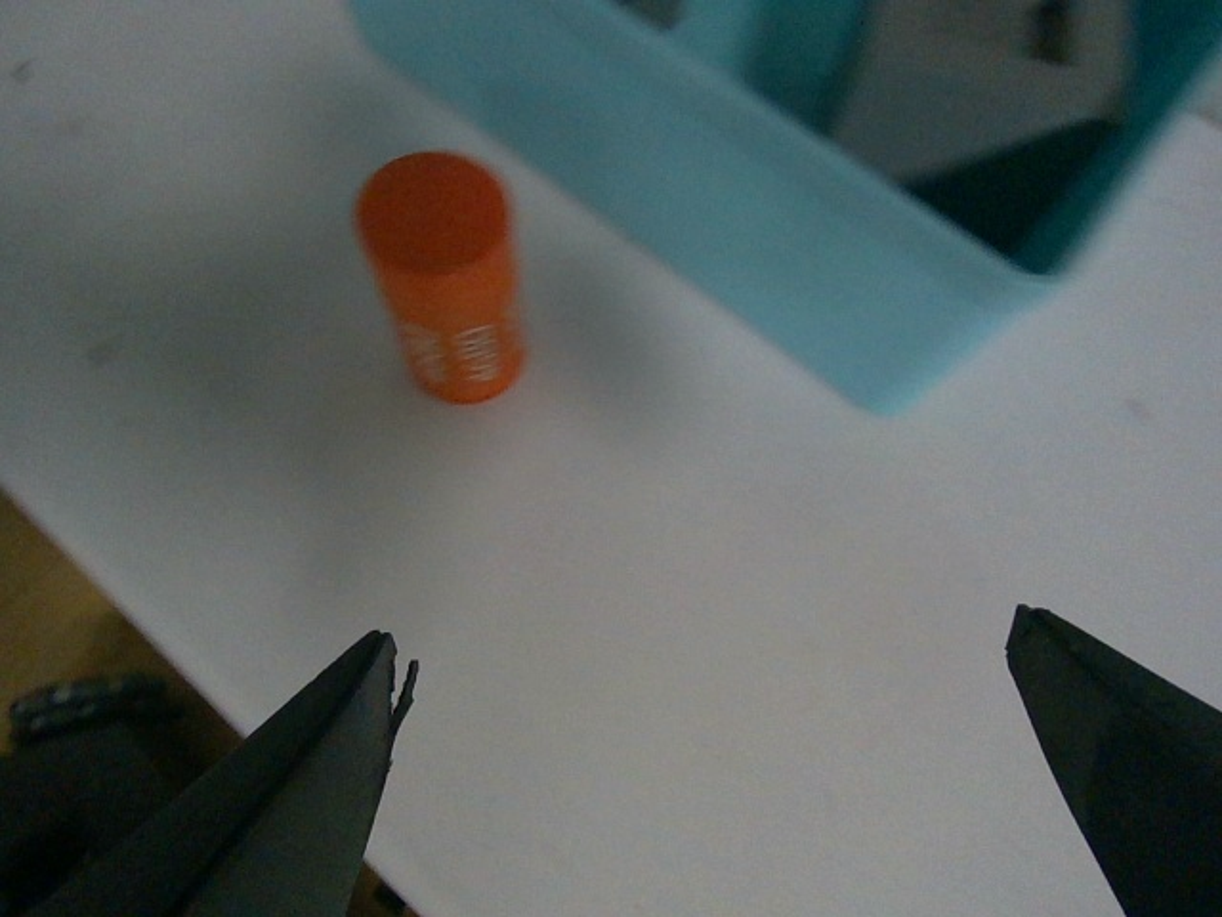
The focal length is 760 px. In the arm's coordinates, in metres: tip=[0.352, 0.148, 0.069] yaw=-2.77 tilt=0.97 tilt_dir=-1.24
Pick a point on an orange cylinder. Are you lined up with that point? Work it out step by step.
Orange cylinder: at (434, 220)
Where the gripper would land, going straight down: (594, 750)
Error right in the picture ~ -0.056 m
Error up in the picture ~ 0.139 m
Picture right, in the arm's axes = (cos(yaw), sin(yaw)) = (cos(-2.77), sin(-2.77)) = (-0.932, -0.363)
Picture up, in the arm's axes = (-sin(yaw), cos(yaw)) = (0.363, -0.932)
Move = error right * picture right + error up * picture up = -0.056 * (-0.932, -0.363) + 0.139 * (0.363, -0.932) = (0.103, -0.109) m
New position = tip + move = (0.352, 0.148) + (0.103, -0.109) = (0.455, 0.039) m
Distance to move = sqrt(0.103**2 + (-0.109)**2) = 0.150 m
Lined up (within 0.02 m)? 0.150 >= 0.02, so no
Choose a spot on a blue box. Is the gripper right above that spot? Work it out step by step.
Blue box: at (680, 128)
Where the gripper would land, going straight down: (594, 750)
Error right in the picture ~ 0.016 m
Error up in the picture ~ 0.173 m
Picture right, in the arm's axes = (cos(yaw), sin(yaw)) = (cos(-2.77), sin(-2.77)) = (-0.932, -0.363)
Picture up, in the arm's axes = (-sin(yaw), cos(yaw)) = (0.363, -0.932)
Move = error right * picture right + error up * picture up = 0.016 * (-0.932, -0.363) + 0.173 * (0.363, -0.932) = (0.048, -0.167) m
New position = tip + move = (0.352, 0.148) + (0.048, -0.167) = (0.400, -0.019) m
Distance to move = sqrt(0.048**2 + (-0.167)**2) = 0.174 m
Lined up (within 0.02 m)? 0.174 >= 0.02, so no
